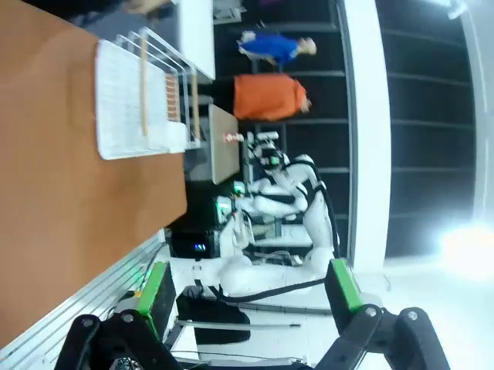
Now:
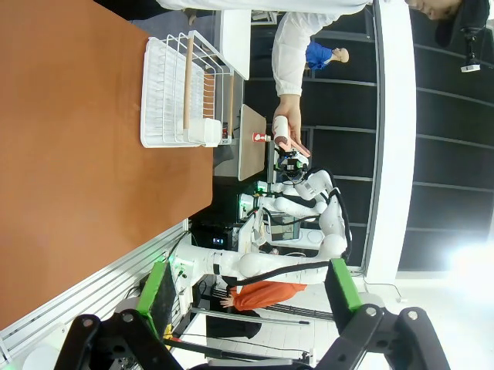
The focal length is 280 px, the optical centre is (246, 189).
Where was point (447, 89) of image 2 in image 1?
[418, 72]
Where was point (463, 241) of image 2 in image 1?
[448, 222]
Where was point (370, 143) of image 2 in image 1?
[343, 133]
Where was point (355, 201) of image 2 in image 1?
[333, 193]
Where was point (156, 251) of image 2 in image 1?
[133, 267]
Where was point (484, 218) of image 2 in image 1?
[467, 198]
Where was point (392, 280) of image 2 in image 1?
[380, 269]
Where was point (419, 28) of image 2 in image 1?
[385, 12]
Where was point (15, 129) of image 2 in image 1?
out of view
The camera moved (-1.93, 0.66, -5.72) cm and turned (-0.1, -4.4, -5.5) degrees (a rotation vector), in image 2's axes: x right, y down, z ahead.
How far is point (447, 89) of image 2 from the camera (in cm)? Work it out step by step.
Match in image 1: (418, 72)
Lens distortion: too large to triangulate
Estimated depth: about 331.2 cm
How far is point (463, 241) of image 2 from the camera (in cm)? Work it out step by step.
Match in image 1: (448, 222)
Lens distortion: too large to triangulate
Estimated depth: about 371.4 cm
